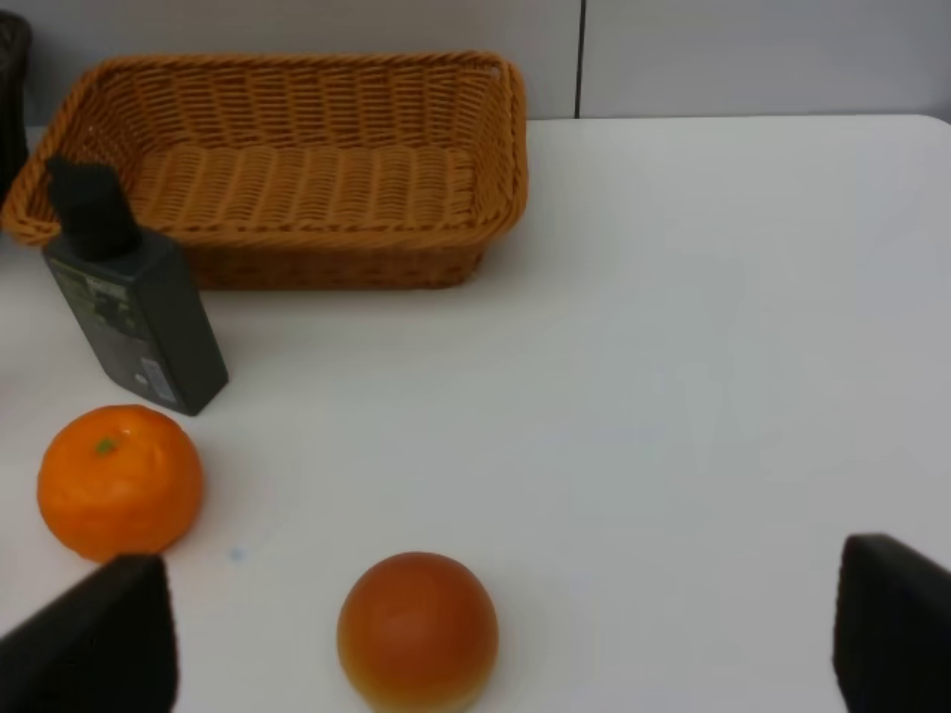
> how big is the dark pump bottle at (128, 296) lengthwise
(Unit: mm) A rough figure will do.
148
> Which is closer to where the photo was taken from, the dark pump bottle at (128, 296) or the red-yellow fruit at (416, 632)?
red-yellow fruit
